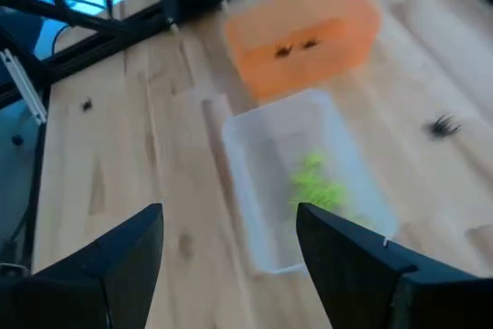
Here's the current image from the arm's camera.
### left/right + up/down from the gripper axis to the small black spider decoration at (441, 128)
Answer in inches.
It's 10.2 in right and 1.0 in down.

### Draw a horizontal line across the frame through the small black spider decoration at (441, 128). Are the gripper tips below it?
Yes.

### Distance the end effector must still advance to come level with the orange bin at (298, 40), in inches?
Close to 16.2 in.

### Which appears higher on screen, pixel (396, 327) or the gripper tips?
The gripper tips are higher in the photo.

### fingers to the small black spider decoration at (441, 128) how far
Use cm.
My estimate: 35.1 cm.

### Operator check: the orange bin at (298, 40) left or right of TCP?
Right, judging by the image.

